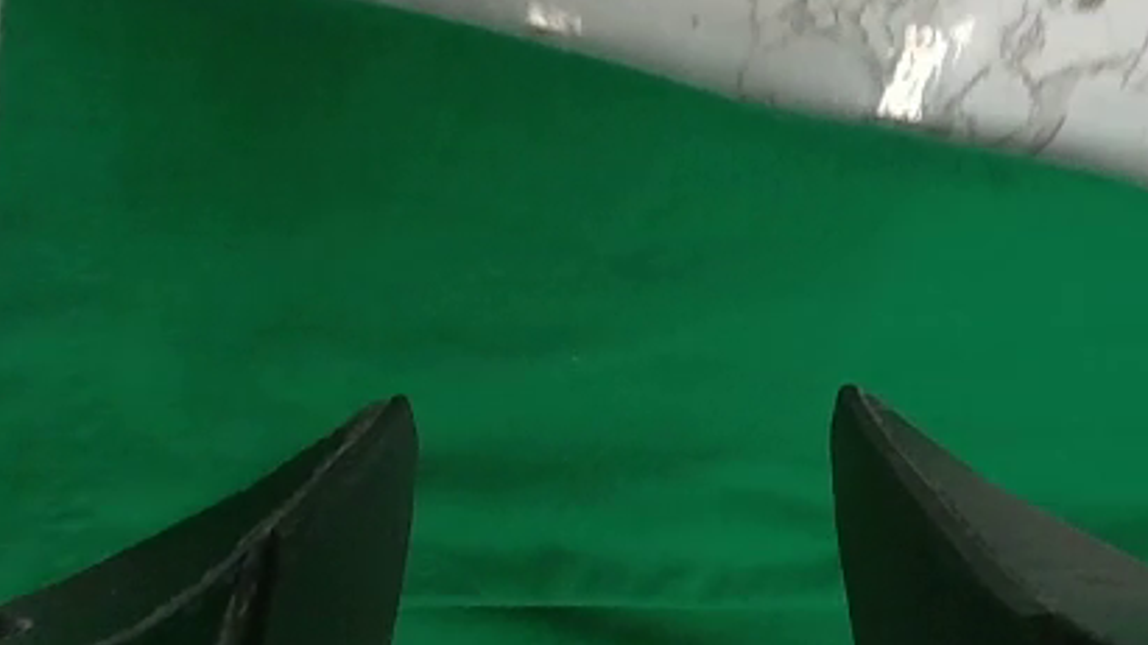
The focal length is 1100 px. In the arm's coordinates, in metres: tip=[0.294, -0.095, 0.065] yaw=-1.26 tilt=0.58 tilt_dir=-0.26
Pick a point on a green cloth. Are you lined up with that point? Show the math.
Green cloth: at (283, 205)
Going straight down, the gripper lands at: (518, 279)
Offset right in the image ≈ -0.038 m
Offset up in the image ≈ 0.019 m
Image right, in the arm's axes = (cos(yaw), sin(yaw)) = (cos(-1.26), sin(-1.26)) = (0.306, -0.952)
Image up, in the arm's axes = (-sin(yaw), cos(yaw)) = (0.952, 0.306)
Move = offset right × image right + offset up × image up = -0.038 × (0.306, -0.952) + 0.019 × (0.952, 0.306) = (0.006, 0.042) m
Goal = tip + move = (0.294, -0.095) + (0.006, 0.042) = (0.300, -0.053) m
Length of the move = √(0.006² + 0.042²) = 0.042 m
Lined up (within 0.02 m)? 0.042 ≥ 0.02, so no
